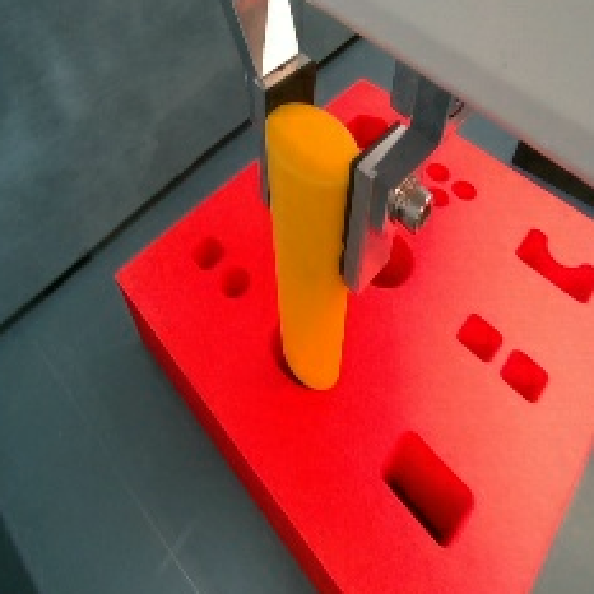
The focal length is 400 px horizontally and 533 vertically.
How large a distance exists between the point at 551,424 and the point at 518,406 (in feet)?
0.049

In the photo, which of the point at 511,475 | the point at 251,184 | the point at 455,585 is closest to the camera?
the point at 455,585

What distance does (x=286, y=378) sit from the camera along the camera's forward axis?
19.9cm

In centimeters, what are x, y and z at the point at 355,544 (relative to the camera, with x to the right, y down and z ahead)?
(2.4, 7.6, 16.2)

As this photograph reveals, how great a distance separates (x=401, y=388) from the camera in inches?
7.69

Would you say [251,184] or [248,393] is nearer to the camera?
[248,393]

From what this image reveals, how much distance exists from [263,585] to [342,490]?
0.065m

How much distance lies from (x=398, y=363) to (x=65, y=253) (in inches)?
9.81

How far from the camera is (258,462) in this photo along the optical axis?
0.179m

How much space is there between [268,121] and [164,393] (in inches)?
6.73

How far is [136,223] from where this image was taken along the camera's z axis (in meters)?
0.326

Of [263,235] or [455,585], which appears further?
[263,235]

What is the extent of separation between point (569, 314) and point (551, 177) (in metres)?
0.167

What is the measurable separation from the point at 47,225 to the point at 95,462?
0.143 meters

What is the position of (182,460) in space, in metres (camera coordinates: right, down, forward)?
(-0.067, 0.071, 0.231)

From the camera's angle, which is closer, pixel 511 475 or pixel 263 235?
pixel 511 475

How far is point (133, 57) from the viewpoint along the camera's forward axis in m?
0.325

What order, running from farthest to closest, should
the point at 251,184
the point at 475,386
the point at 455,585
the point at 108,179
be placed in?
the point at 108,179 > the point at 251,184 > the point at 475,386 > the point at 455,585

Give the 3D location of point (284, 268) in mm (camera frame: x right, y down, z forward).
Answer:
(-5, -8, 145)

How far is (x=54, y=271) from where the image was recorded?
0.960 feet

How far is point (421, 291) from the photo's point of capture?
0.224 meters

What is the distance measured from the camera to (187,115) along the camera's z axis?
35.0cm

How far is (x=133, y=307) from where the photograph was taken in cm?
23.1
